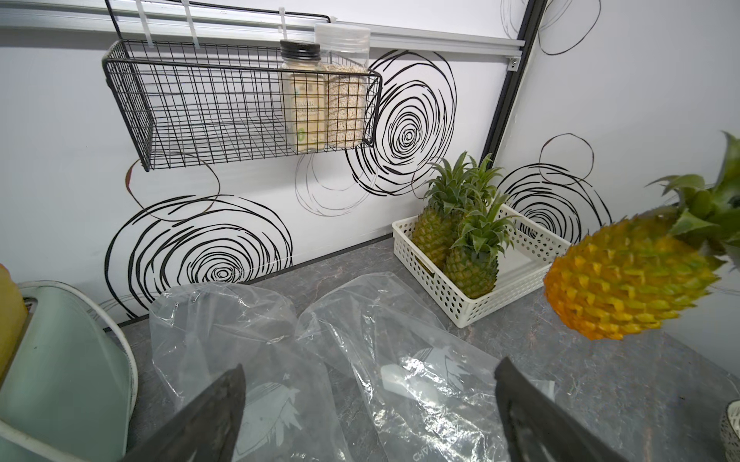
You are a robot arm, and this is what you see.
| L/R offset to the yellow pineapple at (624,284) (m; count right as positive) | +0.239 |
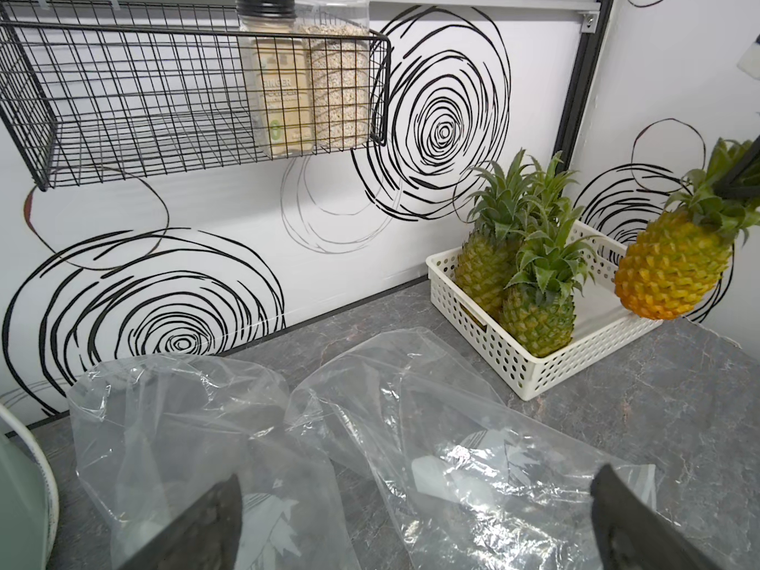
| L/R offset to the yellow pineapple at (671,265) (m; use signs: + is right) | +0.295 |
